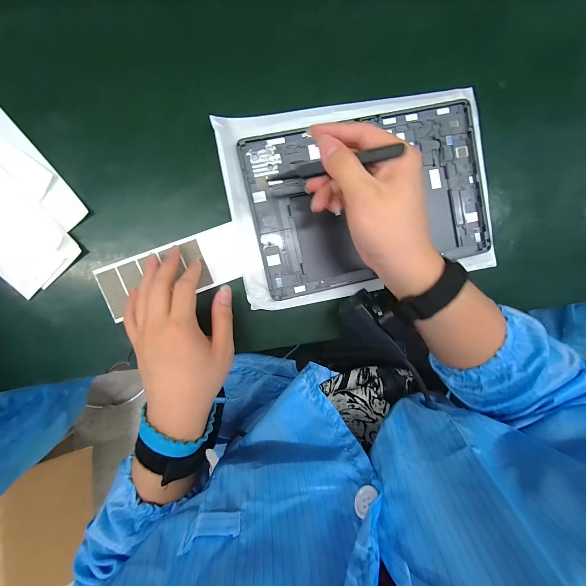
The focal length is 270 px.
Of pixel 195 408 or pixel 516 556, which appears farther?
pixel 195 408

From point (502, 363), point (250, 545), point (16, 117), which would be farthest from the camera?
point (16, 117)

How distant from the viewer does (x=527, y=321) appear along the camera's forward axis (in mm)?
236

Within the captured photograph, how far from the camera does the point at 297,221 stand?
287mm

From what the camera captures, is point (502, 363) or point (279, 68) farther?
point (279, 68)

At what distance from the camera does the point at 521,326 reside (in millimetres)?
235

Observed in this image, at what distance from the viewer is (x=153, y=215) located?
0.282m

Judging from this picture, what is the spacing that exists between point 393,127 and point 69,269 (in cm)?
36.9

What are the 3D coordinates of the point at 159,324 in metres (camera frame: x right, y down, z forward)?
(-0.112, 0.026, 0.226)

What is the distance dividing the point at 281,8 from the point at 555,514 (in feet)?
1.613

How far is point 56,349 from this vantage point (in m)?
0.284

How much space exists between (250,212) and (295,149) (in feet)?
0.266

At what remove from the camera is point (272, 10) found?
0.291 meters

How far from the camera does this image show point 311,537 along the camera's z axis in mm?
173

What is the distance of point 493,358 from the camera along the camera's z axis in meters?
0.231

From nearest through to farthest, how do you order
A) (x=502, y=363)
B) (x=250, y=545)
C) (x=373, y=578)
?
(x=373, y=578)
(x=250, y=545)
(x=502, y=363)

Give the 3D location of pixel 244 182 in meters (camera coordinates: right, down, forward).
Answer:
(-0.049, -0.113, 0.276)

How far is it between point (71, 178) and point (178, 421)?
0.258m

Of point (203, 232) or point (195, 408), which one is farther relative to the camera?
point (203, 232)

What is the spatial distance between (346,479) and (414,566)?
0.061 meters

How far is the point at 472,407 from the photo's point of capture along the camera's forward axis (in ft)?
0.860

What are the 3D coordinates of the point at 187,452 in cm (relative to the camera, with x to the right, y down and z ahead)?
(-9.1, 13.7, 23.1)

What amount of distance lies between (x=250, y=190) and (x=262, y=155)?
3.9 cm
